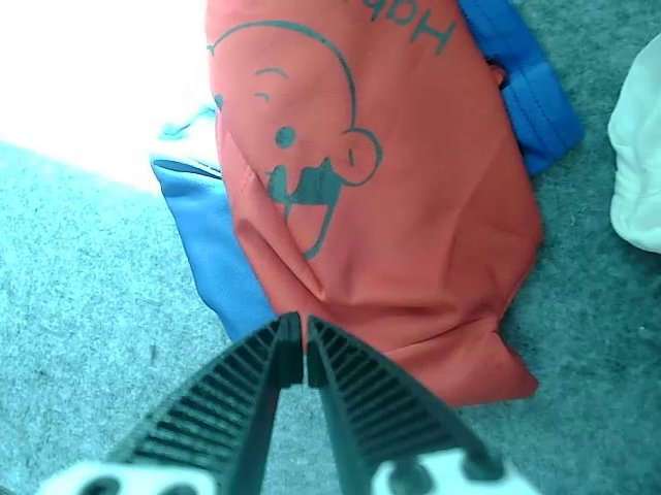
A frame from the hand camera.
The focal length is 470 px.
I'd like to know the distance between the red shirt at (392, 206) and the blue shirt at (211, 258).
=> 9.8 cm
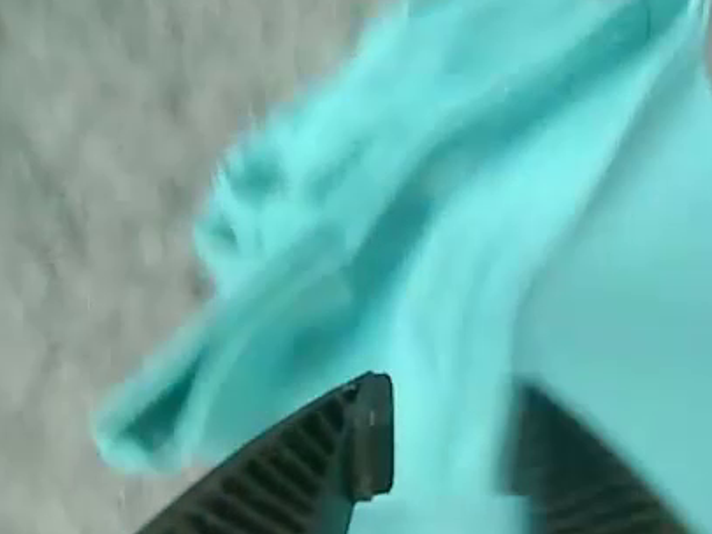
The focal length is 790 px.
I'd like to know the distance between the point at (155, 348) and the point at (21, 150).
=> 5.9 cm
